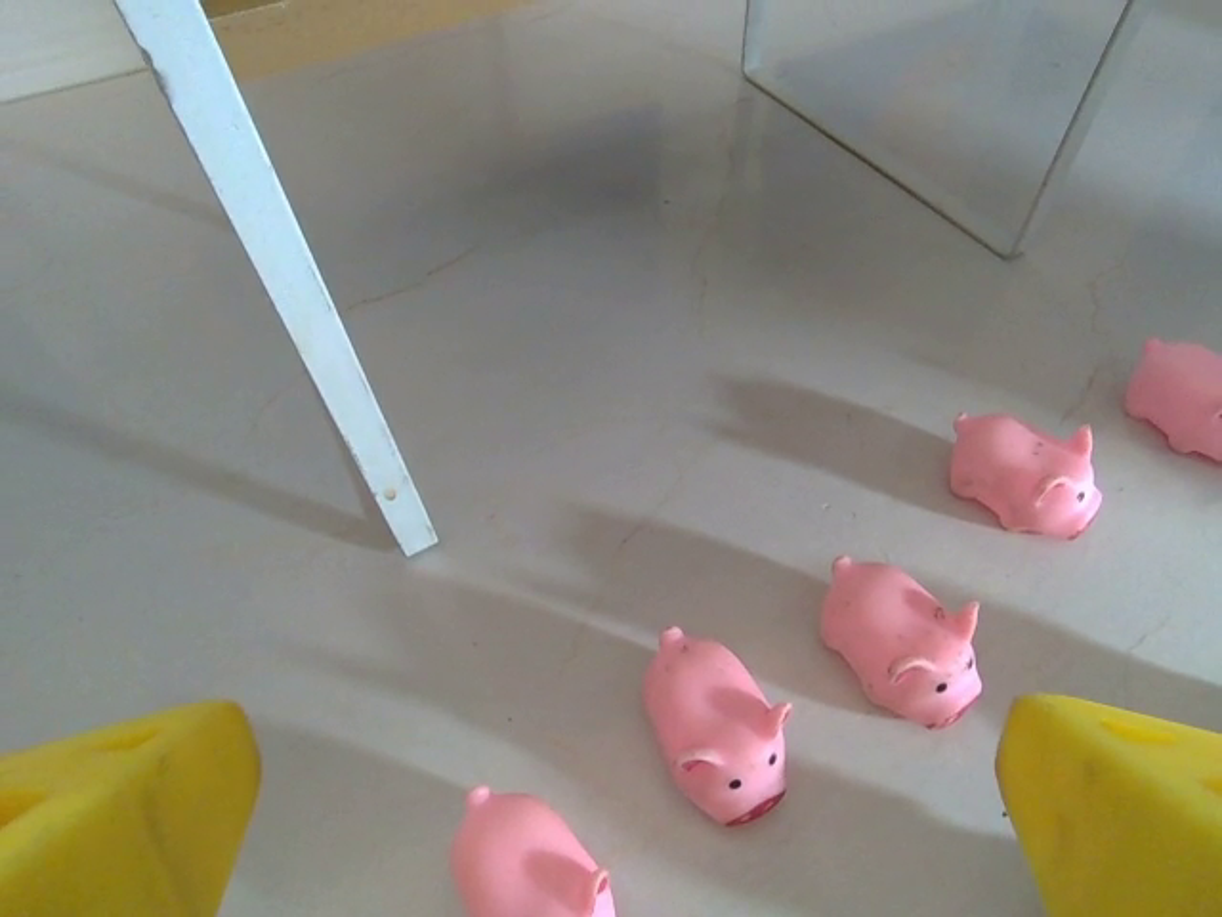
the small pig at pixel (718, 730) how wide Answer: 1.2 inches
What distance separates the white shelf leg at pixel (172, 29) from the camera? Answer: 4.8 inches
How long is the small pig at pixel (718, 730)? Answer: 1.7 inches
